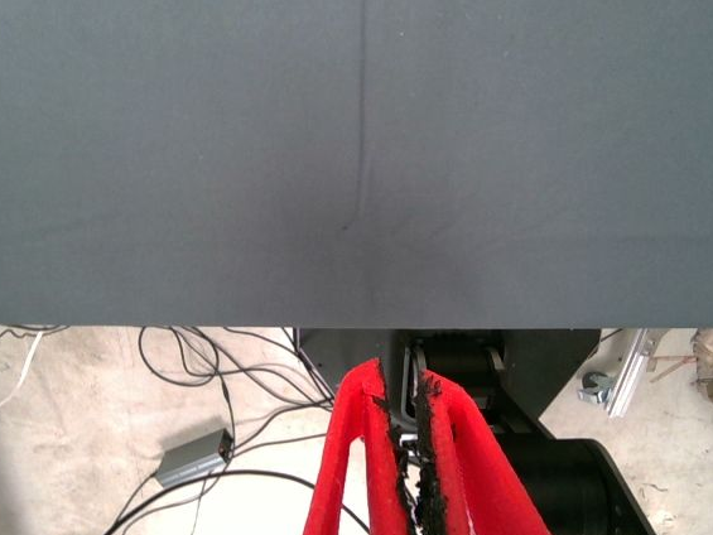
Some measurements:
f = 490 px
What is the direct line distance between the floor located at 130,403 and the point at 192,240?
Options: 137 centimetres | 241 centimetres | 77 centimetres
137 centimetres
The point at 620,223 and the point at 572,68: distance?
Options: 6 centimetres | 10 centimetres
10 centimetres
Give me the depth of the floor located at 130,403.
Options: 86 centimetres | 244 centimetres | 411 centimetres | 145 centimetres
145 centimetres
Is it the point at 38,418 or the point at 540,210 that's closer to the camera?
Options: the point at 540,210 | the point at 38,418
the point at 540,210
